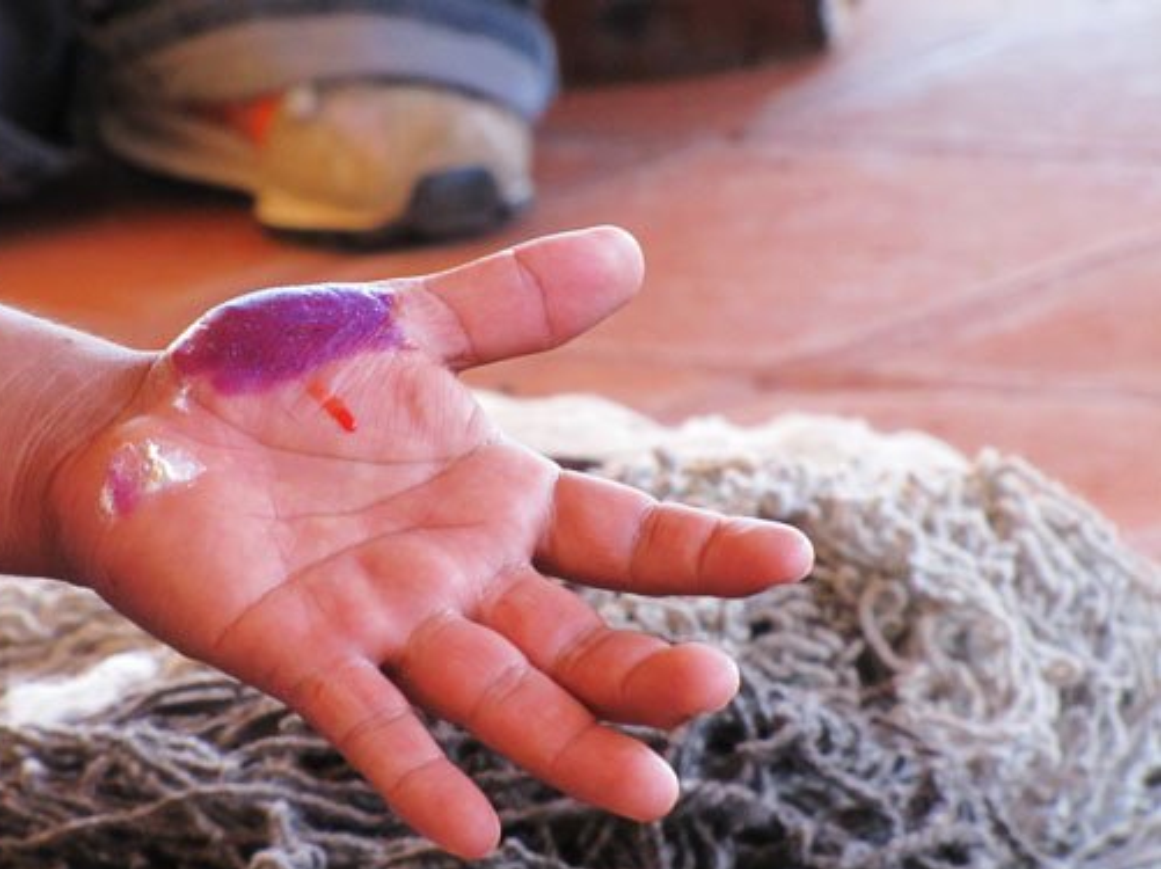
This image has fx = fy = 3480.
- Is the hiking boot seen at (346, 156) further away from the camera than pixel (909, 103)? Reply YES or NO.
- NO.
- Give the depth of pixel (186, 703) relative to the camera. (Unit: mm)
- It's about 847 mm away.
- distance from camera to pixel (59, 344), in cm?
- The depth is 82.1 cm.
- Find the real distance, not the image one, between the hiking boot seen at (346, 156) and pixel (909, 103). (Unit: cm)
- approx 35.4 cm
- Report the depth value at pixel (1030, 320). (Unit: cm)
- About 128.6 cm.
